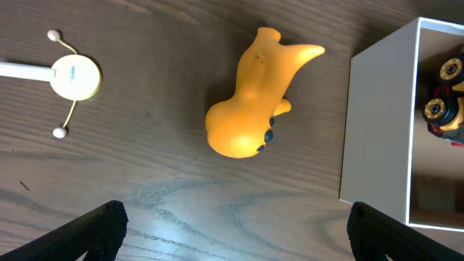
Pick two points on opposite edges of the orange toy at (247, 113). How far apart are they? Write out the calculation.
Real size ≈ 12.8 cm
Opposite edges: (222, 154), (288, 46)
Size in the image = √((288 - 222)² + (154 - 46)²) = 127 px
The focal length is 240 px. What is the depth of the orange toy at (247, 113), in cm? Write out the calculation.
Distance from the camera = focal length · real size / size in the image = 240 · 12.8 / 127 = 24.2 cm
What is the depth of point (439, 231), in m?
0.309
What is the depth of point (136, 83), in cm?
27.3
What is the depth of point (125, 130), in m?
0.268
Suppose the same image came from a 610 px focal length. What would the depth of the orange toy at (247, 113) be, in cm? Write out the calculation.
Distance from the camera = focal length · real size / size in the image = 610 · 12.8 / 127 = 61.5 cm
